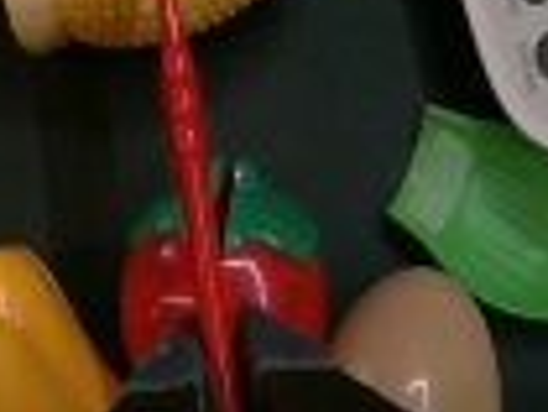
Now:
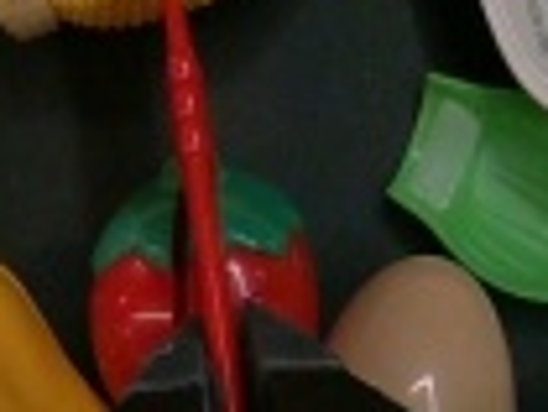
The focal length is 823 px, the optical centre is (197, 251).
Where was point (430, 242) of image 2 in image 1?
[426, 257]
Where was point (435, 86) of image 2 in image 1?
[432, 116]
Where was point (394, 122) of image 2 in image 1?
[394, 149]
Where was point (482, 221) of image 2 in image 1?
[473, 242]
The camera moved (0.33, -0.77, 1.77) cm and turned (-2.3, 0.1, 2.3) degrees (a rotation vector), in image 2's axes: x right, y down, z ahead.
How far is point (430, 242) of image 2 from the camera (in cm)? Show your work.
Same point in image 1: (426, 257)
Lens distortion: small
Corrected for the turn = (426, 257) rotated by (2.3, -0.1, -2.3) degrees = (424, 215)
Disparity in y = 215 - 242 = -27 px
Pixels from centre = 215 - 251 = -36 px
Depth = (focal length · move down - pixels from centre · move ahead) / disparity = (823 · (-0.77) - (-36) · 1.77) / (-27) = (-633.71 - (-63.72)) / (-27) = -569.99 / (-27) = 21.1 cm
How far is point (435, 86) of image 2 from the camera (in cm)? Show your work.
Same point in image 1: (432, 116)
Lens distortion: small, but non-square pixels can throw off triangulation
Depth by eye ≈ 20.1 cm
